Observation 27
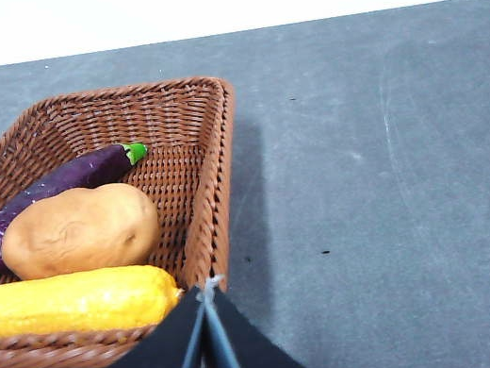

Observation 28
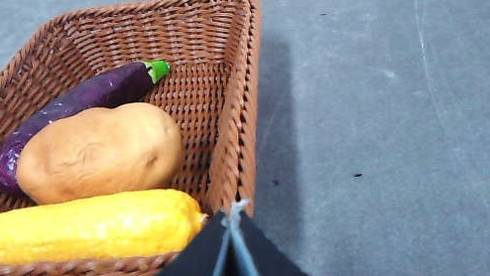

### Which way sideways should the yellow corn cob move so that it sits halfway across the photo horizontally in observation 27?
Right.

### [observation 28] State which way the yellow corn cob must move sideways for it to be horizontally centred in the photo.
Right.

